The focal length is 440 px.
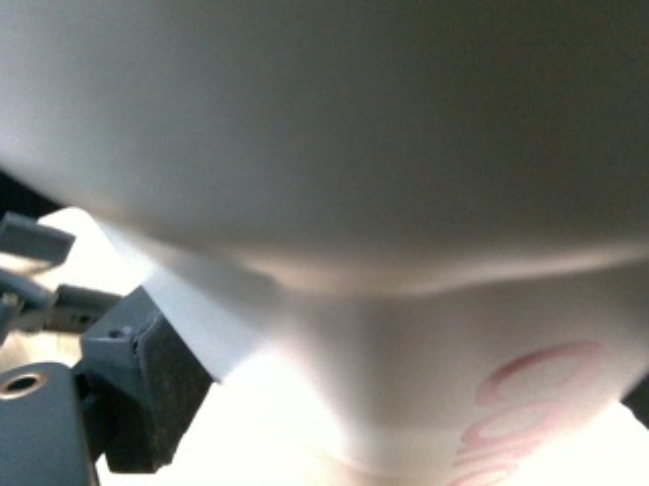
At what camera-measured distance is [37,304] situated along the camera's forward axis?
202 mm

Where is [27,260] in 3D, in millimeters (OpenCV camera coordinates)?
(-179, 10, 284)

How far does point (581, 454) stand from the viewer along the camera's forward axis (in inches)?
6.58

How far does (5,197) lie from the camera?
14.73 inches

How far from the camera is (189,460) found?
189 mm

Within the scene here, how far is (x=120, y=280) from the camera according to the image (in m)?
0.308

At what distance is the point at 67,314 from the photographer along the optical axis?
0.706 feet

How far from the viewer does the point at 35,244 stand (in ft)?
0.929

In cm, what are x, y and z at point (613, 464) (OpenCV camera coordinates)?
(11.4, 8.8, 16.2)

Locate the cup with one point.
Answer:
(424, 203)

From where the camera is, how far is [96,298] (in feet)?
0.729
